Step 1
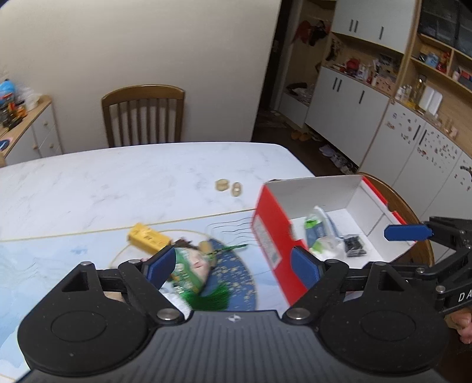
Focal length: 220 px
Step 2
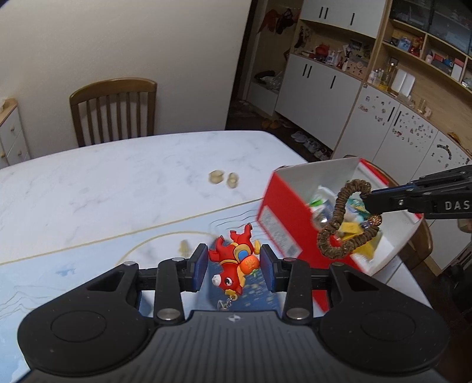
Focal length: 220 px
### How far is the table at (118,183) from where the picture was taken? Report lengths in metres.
Approximately 0.402 meters

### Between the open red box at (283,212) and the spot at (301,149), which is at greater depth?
The spot at (301,149)

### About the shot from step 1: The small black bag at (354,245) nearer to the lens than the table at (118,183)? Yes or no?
Yes

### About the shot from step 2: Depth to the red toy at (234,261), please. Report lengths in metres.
Approximately 0.149 meters

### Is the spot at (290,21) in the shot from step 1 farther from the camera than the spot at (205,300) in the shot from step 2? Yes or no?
Yes

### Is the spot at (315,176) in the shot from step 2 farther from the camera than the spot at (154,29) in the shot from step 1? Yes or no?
No

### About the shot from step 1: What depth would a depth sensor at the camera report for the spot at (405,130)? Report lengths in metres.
Approximately 1.420 meters

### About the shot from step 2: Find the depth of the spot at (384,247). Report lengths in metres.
Approximately 0.404 meters

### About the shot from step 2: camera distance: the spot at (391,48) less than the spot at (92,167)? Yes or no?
No

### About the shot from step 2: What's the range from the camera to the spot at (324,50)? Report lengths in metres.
Approximately 2.058 meters

